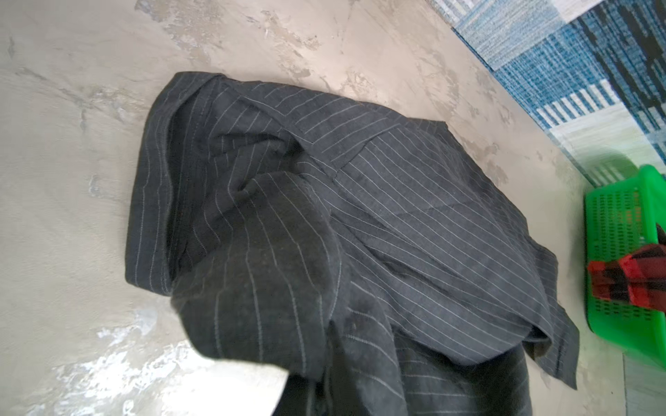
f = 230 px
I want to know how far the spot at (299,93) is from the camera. About 22.6 centimeters
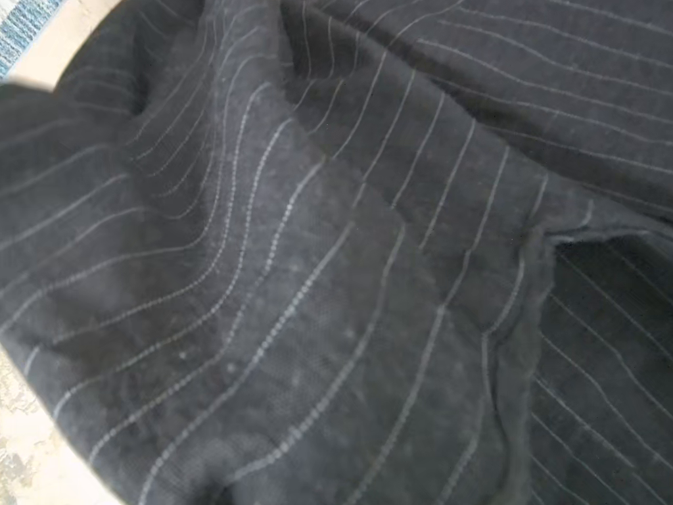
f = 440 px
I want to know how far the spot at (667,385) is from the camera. About 18.7 centimeters
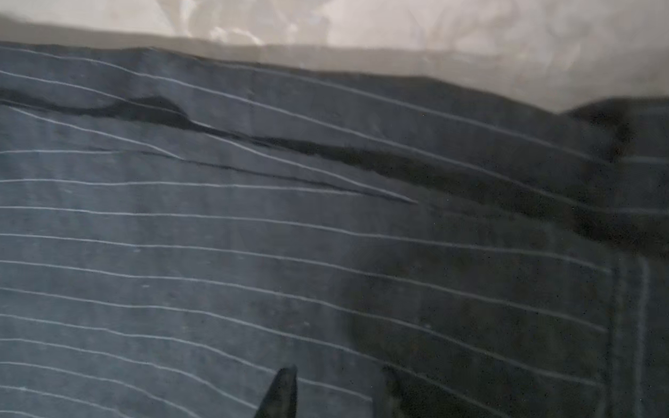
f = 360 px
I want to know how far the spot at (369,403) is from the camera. About 11.5 centimeters
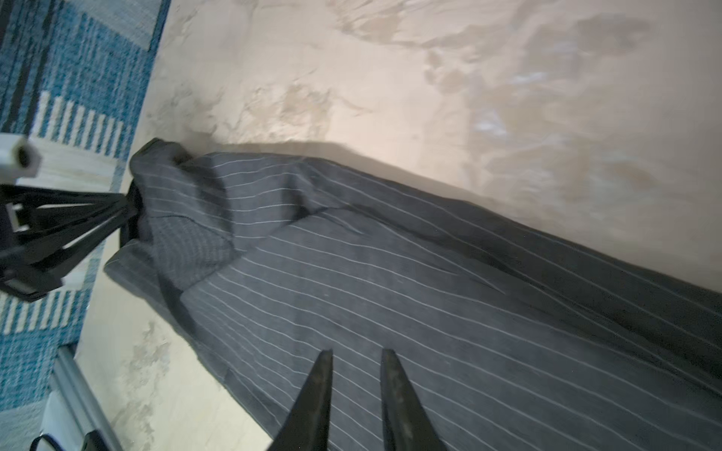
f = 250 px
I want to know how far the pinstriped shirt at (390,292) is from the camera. About 16.9 centimeters
